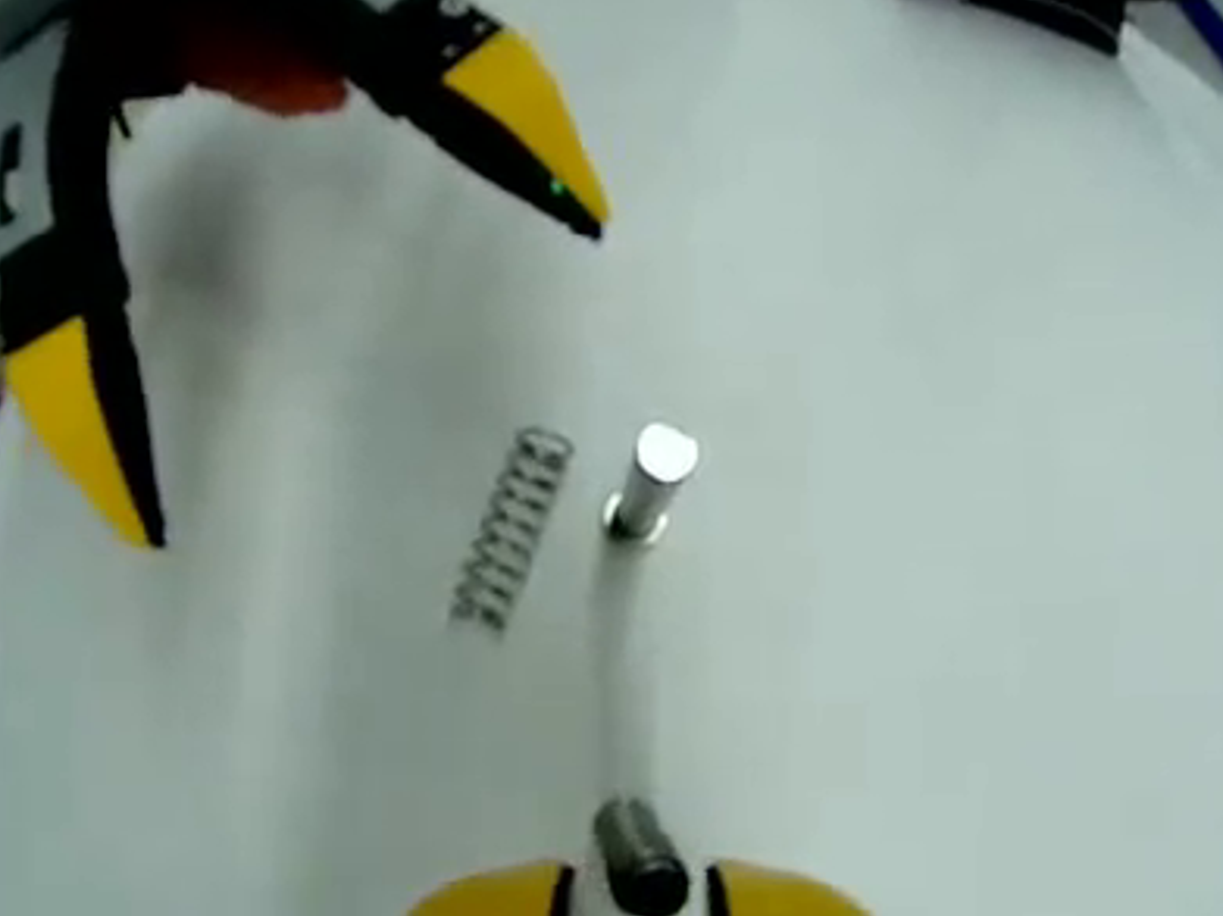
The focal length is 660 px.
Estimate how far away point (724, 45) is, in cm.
22.5
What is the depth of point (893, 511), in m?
0.191
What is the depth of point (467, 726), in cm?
16.4
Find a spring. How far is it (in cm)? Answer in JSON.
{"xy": [495, 567], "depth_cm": 17.1}
